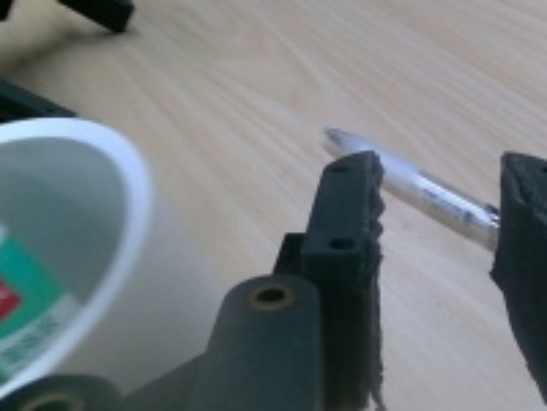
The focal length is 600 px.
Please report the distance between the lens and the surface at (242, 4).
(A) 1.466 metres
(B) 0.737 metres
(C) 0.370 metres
(C) 0.370 metres

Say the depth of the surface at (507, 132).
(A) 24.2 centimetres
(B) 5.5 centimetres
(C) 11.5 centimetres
(A) 24.2 centimetres

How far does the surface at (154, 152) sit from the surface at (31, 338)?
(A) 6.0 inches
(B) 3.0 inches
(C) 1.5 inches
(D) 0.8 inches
(A) 6.0 inches

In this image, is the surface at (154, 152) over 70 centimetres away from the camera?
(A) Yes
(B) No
(B) No

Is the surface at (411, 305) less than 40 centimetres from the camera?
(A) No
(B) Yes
(B) Yes

